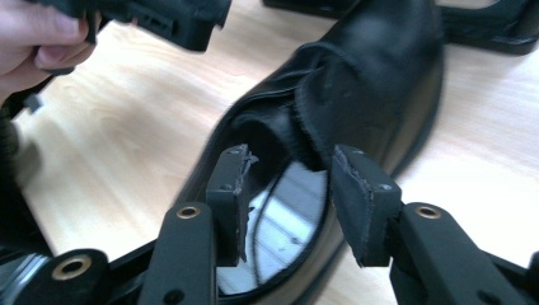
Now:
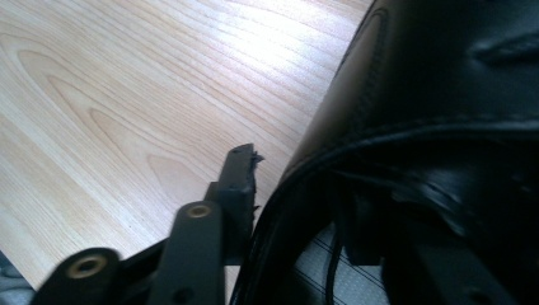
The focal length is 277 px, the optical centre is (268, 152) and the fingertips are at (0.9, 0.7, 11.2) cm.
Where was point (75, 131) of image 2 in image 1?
[123, 163]
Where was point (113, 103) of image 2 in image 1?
[150, 146]
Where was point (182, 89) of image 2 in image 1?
[193, 137]
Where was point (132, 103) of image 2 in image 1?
[162, 145]
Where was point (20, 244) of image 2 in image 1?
[66, 239]
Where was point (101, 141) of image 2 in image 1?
[138, 168]
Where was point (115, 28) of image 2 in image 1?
[160, 104]
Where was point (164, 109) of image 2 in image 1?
[181, 148]
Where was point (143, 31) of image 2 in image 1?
[176, 105]
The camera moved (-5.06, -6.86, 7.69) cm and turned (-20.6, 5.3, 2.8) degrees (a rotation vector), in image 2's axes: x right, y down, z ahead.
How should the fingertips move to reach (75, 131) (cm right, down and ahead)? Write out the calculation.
Same point in image 1: (123, 163)
Lens distortion: small
Corrected for the turn = (123, 163) rotated by (20.6, -5.3, -2.8) degrees = (78, 67)
Parallax in y = 67 − 131 = -64 px
Pixels from centre = 67 − 152 = -85 px
Depth = (focal length × move down − pixels from centre × move ahead) ÷ parallax = (277 × (-6.86) − (-85) × 7.69) ÷ (-64) = (-1900.22 − (-653.65)) ÷ (-64) = -1246.57 ÷ (-64) = 19.5 cm
Right of the camera = (x − centre x) × depth ÷ focal length = (75 − 268) × 19.5 ÷ 277 = -13.6 cm
Down from the camera = (y − centre y) × depth ÷ focal length = (131 − 152) × 19.5 ÷ 277 = -1.5 cm
Offset = (right, down, depth) − fingertips = (-13.6, -1.5, 19.5) − (0.9, 0.7, 11.2) = (-14.5, -2.2, 8.3) cm
Between the fingers? no
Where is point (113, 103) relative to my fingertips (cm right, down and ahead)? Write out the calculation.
Same point in image 1: (150, 146)
Lens distortion: small
Corrected for the turn = (150, 146) rotated by (20.6, -5.3, -2.8) degrees = (105, 46)
Parallax in y = 46 − 103 = -57 px
Pixels from centre = 46 − 152 = -106 px
Depth = (focal length × move down − pixels from centre × move ahead) ÷ parallax = (277 × (-6.86) − (-106) × 7.69) ÷ (-57) = (-1900.22 − (-815.14)) ÷ (-57) = -1085.08 ÷ (-57) = 19.0 cm
Right of the camera = (x − centre x) × depth ÷ focal length = (113 − 268) × 19.0 ÷ 277 = -10.6 cm
Down from the camera = (y − centre y) × depth ÷ focal length = (103 − 152) × 19.0 ÷ 277 = -3.4 cm
Offset = (right, down, depth) − fingertips = (-10.6, -3.4, 19.0) − (0.9, 0.7, 11.2) = (-11.5, -4.1, 7.8) cm
Between the fingers? no
